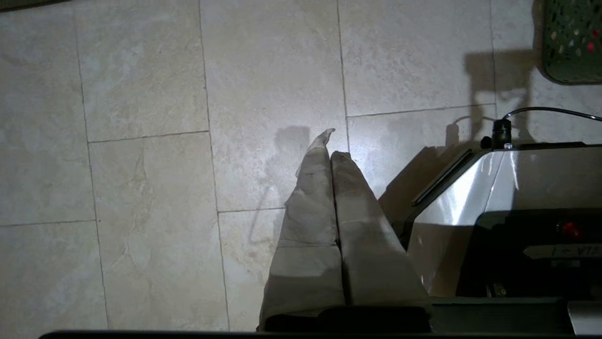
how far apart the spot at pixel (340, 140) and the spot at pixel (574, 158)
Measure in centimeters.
about 43.7 cm
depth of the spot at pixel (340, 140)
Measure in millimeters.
about 753 mm
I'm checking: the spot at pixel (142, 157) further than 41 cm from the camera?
yes
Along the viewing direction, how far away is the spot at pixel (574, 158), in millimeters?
about 449 mm
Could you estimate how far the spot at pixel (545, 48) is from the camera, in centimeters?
about 65.9 cm
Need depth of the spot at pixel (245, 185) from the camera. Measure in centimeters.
about 79.0 cm
